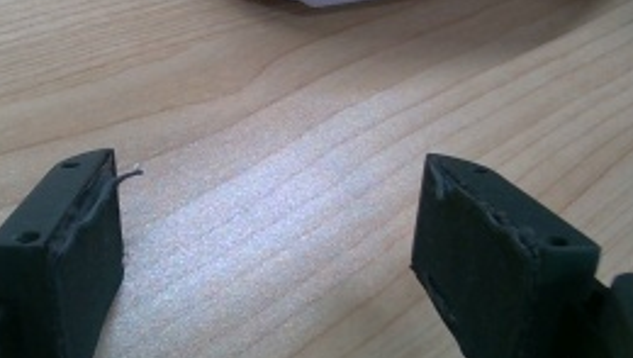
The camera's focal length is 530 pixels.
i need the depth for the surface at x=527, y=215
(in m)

Looks like 0.073 m.

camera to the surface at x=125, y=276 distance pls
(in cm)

9.9 cm or so.

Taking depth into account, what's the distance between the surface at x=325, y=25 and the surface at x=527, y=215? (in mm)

Best guess: 101 mm.

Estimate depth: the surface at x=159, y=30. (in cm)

It's about 13.5 cm away.

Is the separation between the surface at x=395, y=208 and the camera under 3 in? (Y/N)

N

